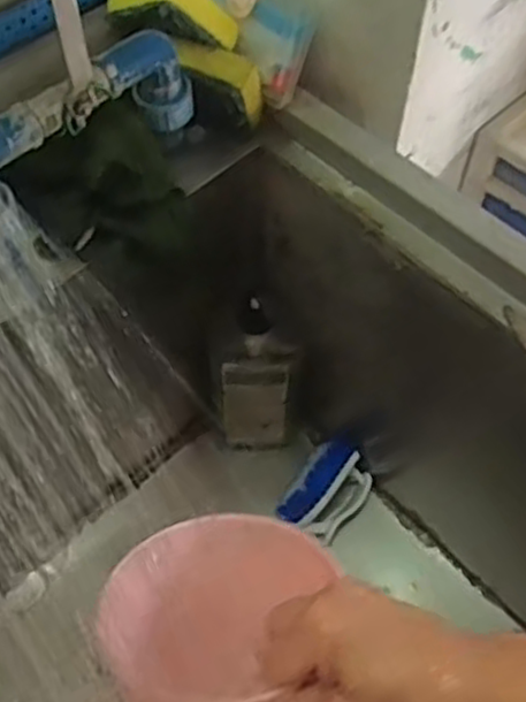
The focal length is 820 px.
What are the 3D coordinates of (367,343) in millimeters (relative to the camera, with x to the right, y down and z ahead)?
(95, -7, 757)

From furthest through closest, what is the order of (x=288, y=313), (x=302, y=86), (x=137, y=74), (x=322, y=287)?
(x=288, y=313)
(x=322, y=287)
(x=302, y=86)
(x=137, y=74)

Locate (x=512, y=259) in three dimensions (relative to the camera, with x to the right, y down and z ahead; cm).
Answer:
(17.1, -6.3, 57.2)

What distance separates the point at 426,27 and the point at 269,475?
0.68 metres

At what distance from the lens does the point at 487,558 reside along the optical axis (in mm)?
879

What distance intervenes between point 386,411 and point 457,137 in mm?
270

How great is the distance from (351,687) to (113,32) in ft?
1.64

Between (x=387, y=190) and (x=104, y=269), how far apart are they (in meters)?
0.22

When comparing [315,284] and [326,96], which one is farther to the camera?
[315,284]

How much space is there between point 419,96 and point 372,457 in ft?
1.42

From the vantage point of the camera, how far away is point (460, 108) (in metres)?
0.71

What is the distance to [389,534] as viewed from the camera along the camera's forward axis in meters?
0.92

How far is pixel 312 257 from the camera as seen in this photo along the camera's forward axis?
2.353ft

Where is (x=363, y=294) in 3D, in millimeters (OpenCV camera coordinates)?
(84, -48, 696)

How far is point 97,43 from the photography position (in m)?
0.64

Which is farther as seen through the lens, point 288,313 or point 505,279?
point 288,313

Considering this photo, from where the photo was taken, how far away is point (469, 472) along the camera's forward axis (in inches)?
33.42

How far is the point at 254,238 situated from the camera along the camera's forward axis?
2.484 ft

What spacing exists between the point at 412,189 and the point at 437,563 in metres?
0.46

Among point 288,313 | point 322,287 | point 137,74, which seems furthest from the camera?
point 288,313

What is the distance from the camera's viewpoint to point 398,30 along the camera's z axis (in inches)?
22.50

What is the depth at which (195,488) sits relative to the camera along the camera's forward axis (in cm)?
109.6

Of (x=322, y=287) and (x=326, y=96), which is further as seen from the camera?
(x=322, y=287)
